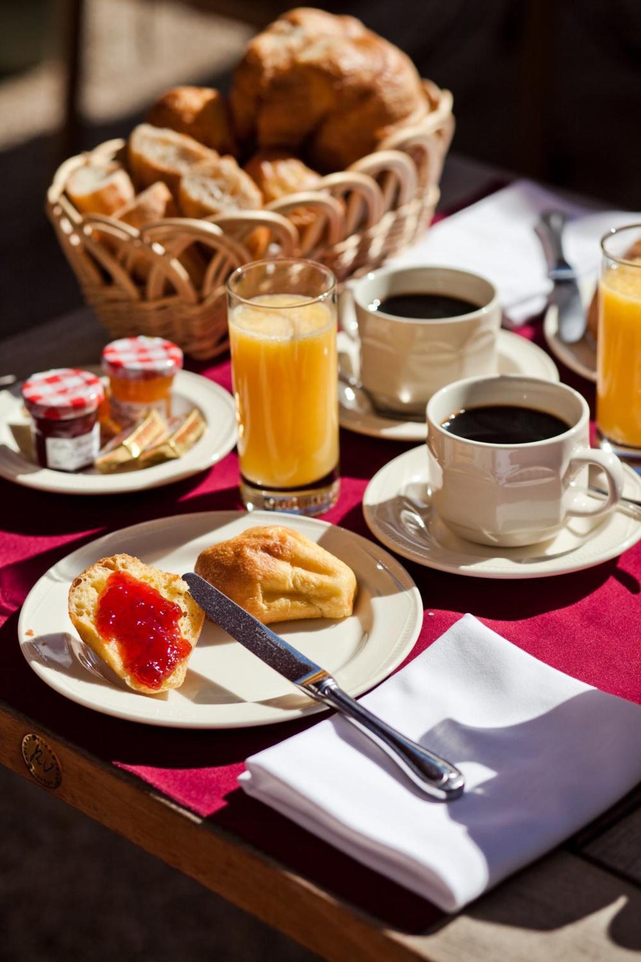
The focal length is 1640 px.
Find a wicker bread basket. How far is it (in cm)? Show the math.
Location: (234, 239)
Edges: (84, 288), (439, 176)
Size in pixels = √((439 - 84)² + (288 - 176)²) = 372 px
Actual size ≈ 25.0 cm
Distance from the camera = focal length · actual size / size in pixels = 1640 · 25.0 / 372 = 110.2 cm
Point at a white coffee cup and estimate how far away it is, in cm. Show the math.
Location: (514, 470)
Edges: (427, 447), (622, 486)
Size in pixels = √((622 - 427)² + (486 - 447)²) = 199 px
Actual size ≈ 10.5 cm
Distance from the camera = focal length · actual size / size in pixels = 1640 · 10.5 / 199 = 86.5 cm
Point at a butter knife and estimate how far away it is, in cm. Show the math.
Location: (327, 690)
Edges: (183, 577), (458, 794)
Size in pixels = √((458 - 183)² + (794 - 577)²) = 350 px
Actual size ≈ 16.4 cm
Distance from the camera = focal length · actual size / size in pixels = 1640 · 16.4 / 350 = 76.8 cm
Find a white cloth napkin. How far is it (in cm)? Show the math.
Location: (515, 243)
Edges: (390, 260), (640, 218)
Size in pixels = √((640 - 390)² + (260 - 218)²) = 254 px
Actual size ≈ 19.1 cm
Distance from the camera = focal length · actual size / size in pixels = 1640 · 19.1 / 254 = 123.3 cm
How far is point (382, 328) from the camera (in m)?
0.993
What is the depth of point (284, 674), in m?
0.781
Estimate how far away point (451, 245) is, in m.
1.231
